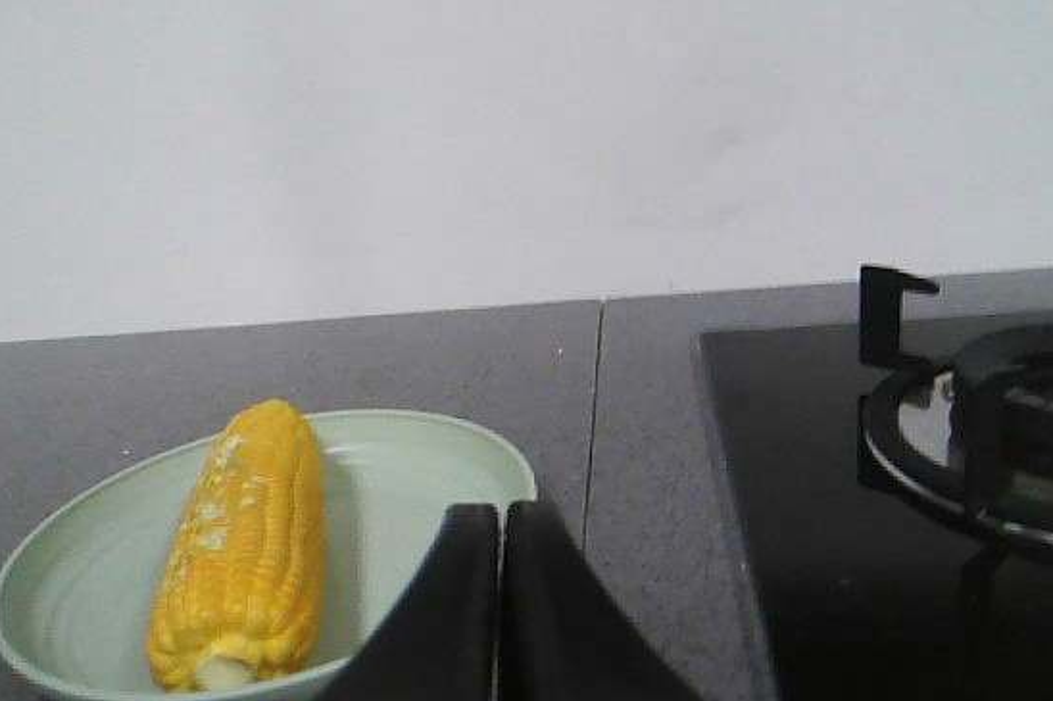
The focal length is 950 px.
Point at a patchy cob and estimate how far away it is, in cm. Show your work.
Location: (244, 540)
Edges: (175, 541), (326, 555)
Apparent span = sqrt((326 - 175)^2 + (555 - 541)^2) = 152 px
Physical span ≈ 5.0 cm
Depth = focal length * physical span / apparent span = 950 * 5.0 / 152 = 31.2 cm
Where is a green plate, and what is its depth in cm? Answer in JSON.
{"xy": [410, 483], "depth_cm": 38.1}
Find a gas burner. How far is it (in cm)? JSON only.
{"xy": [1023, 425], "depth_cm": 34.9}
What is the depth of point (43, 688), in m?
0.275
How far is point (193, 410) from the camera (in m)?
0.527
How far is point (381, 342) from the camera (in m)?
0.603
